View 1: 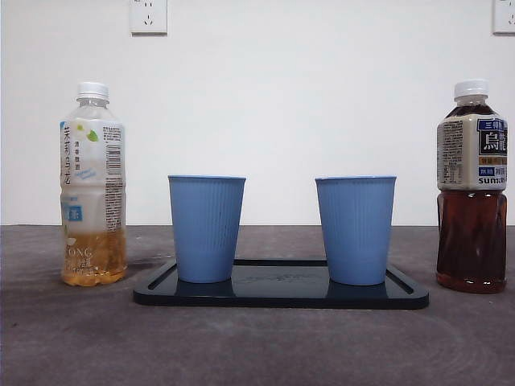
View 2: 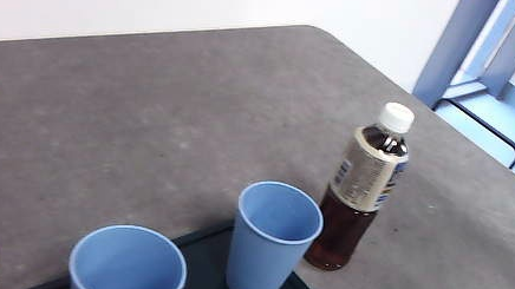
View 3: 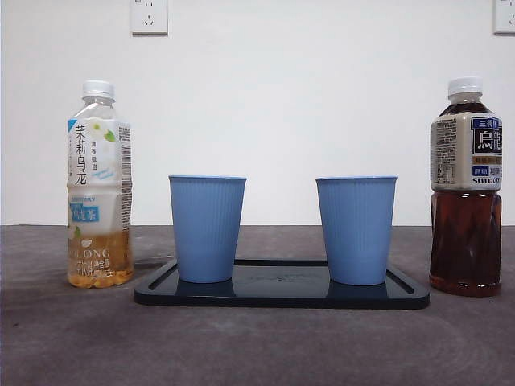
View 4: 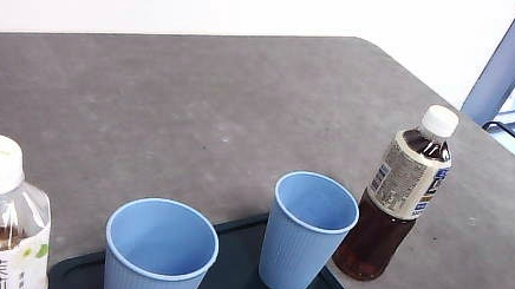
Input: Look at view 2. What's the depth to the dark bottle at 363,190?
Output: ~553 mm
